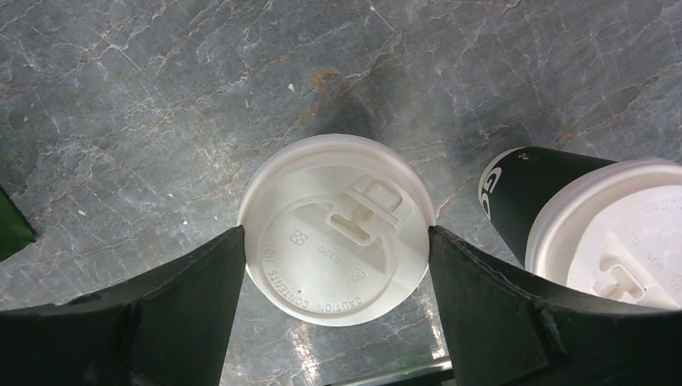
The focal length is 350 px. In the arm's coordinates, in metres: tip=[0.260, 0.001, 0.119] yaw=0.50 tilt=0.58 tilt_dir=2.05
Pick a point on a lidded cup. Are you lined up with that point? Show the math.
Lidded cup: at (322, 250)
Where the gripper would land: (335, 233)
Gap right in the picture ~ -0.005 m
Gap up in the picture ~ -0.007 m
Picture right, in the arm's axes = (cos(yaw), sin(yaw)) = (cos(0.50), sin(0.50)) = (0.878, 0.479)
Picture up, in the arm's axes = (-sin(yaw), cos(yaw)) = (-0.479, 0.878)
Move = gap right * picture right + gap up * picture up = -0.005 * (0.878, 0.479) + (-0.007) * (-0.479, 0.878) = (-0.001, -0.009) m
Goal = tip + move = (0.260, 0.001) + (-0.001, -0.009) = (0.259, -0.008) m
Distance to move = sqrt((-0.001)**2 + (-0.009)**2) = 0.009 m
Lined up (within 0.02 m)? 0.009 < 0.02, so yes
